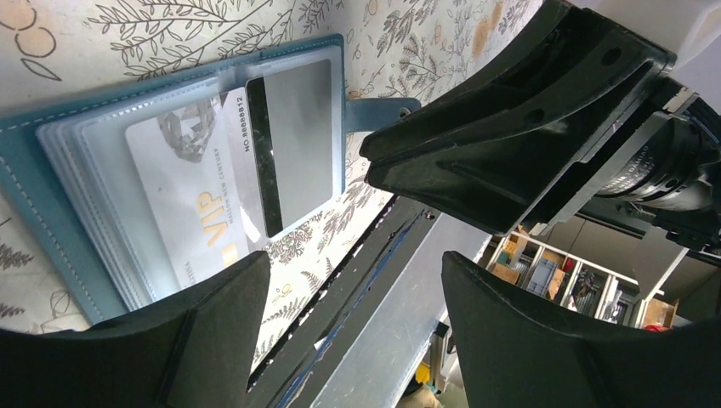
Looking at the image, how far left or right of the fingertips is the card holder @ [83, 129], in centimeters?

left 8.1 centimeters

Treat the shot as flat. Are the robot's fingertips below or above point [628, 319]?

above

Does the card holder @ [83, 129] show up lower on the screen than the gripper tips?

no

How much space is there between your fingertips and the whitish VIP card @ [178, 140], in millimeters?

roughly 80 millimeters

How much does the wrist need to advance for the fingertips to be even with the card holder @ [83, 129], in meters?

roughly 0.005 meters

